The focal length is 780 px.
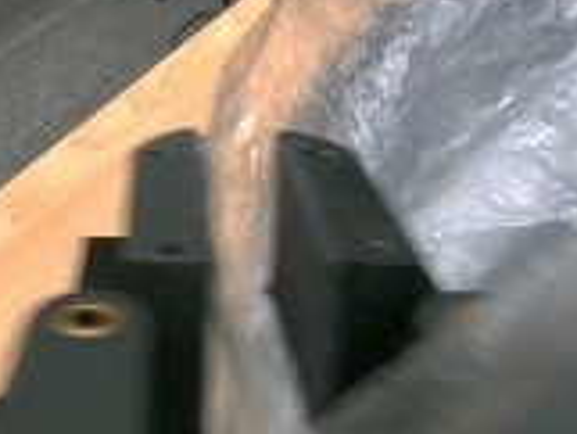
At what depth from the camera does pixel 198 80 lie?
559mm

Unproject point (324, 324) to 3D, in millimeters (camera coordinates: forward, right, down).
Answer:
(79, 3, 10)

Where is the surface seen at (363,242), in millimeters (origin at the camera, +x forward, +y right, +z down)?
(80, 7, 2)

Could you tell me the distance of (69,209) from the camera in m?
0.478

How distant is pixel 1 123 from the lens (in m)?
1.360

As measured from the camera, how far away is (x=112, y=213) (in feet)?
1.579

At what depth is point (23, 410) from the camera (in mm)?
57

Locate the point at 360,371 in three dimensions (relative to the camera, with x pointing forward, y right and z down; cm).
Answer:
(7.8, 0.6, 1.5)

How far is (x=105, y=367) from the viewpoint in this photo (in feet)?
0.209

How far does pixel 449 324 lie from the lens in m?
0.076

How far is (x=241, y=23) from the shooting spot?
1.977 ft

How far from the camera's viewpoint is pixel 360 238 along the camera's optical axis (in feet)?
0.264
